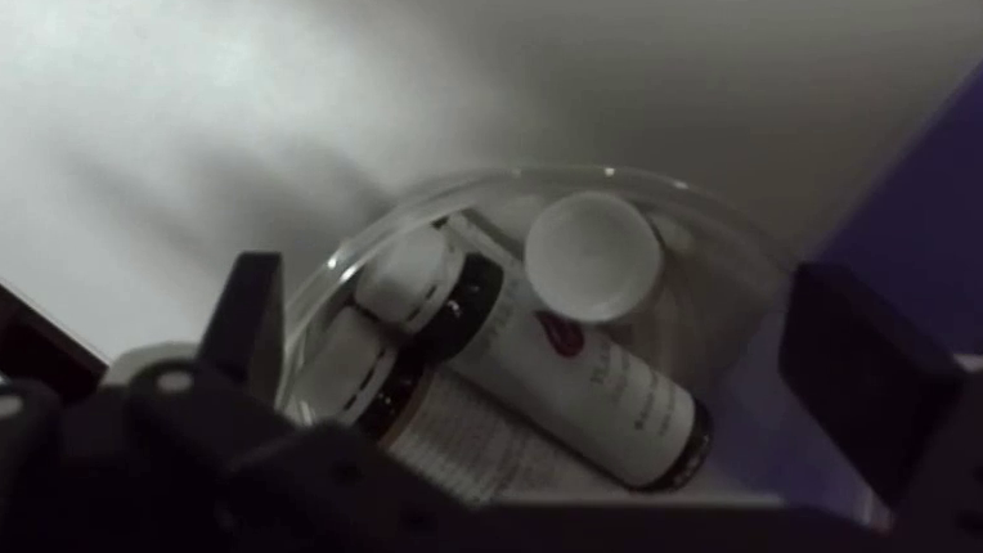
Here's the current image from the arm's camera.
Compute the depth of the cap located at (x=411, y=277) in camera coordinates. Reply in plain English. The camera sees the cap located at (x=411, y=277) at a depth of 192 millimetres.
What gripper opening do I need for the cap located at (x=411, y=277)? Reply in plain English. The cap located at (x=411, y=277) is roughly 16 millimetres across.
